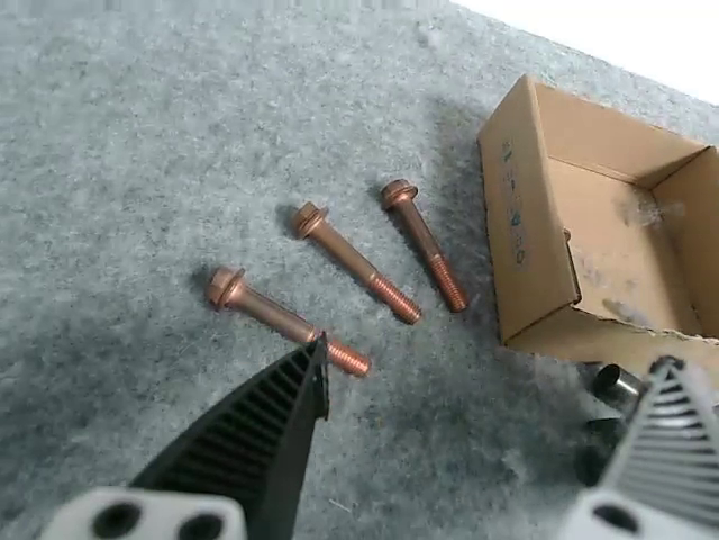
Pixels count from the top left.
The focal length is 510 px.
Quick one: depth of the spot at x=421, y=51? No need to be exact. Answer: 39 cm.
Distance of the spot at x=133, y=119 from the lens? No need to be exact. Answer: 26 cm.
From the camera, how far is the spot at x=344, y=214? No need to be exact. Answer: 27 cm.
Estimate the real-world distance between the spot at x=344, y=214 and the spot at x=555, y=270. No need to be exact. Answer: 11 cm.
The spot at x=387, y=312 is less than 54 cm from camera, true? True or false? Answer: True.
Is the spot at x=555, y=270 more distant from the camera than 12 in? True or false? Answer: False.
